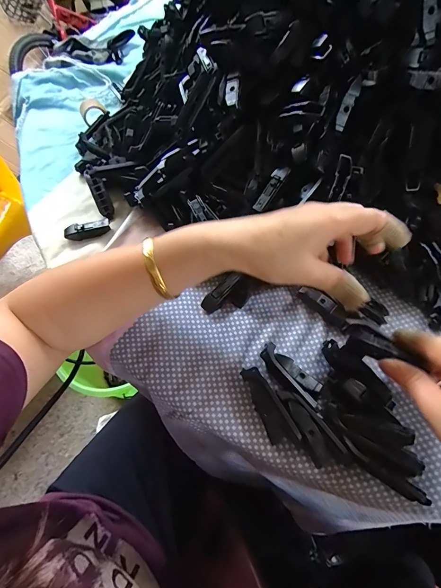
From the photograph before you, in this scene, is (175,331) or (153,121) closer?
(175,331)

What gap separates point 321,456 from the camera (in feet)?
0.82

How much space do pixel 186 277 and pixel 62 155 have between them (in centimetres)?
33.4

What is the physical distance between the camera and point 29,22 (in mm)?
1705

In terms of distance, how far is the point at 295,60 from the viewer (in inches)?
12.11

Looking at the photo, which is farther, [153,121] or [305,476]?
[153,121]

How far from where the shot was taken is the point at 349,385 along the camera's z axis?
0.27 metres

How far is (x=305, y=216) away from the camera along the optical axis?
225 millimetres

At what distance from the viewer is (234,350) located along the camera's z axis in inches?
11.96

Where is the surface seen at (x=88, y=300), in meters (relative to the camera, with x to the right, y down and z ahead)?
(-0.107, 0.005, 0.260)

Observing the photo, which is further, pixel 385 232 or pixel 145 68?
pixel 145 68

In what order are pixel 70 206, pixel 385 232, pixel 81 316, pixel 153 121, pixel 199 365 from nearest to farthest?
pixel 385 232
pixel 81 316
pixel 199 365
pixel 153 121
pixel 70 206

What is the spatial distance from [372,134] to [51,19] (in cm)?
222.6

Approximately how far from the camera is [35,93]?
52.2cm

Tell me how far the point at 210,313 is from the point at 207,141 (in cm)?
17.9

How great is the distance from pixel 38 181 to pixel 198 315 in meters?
0.31

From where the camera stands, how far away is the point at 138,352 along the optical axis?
1.004 feet

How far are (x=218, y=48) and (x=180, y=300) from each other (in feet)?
0.84

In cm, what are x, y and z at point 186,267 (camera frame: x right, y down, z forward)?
(-2.6, -2.0, 24.4)

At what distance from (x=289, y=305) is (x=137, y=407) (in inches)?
13.99

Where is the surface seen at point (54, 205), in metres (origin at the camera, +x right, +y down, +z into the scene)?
(-0.215, -0.115, 0.415)

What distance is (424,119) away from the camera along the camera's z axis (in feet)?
0.94

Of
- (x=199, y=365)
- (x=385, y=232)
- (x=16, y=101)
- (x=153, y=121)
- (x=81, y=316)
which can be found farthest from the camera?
(x=16, y=101)
